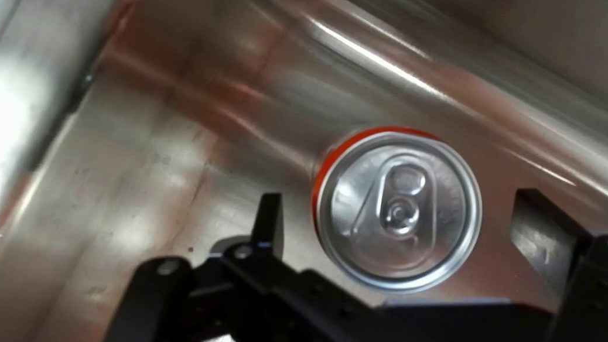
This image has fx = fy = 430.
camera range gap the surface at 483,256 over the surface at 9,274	76 millimetres
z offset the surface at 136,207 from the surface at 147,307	105 millimetres
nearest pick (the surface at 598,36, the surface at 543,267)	the surface at 543,267
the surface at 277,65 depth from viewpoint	204 millimetres
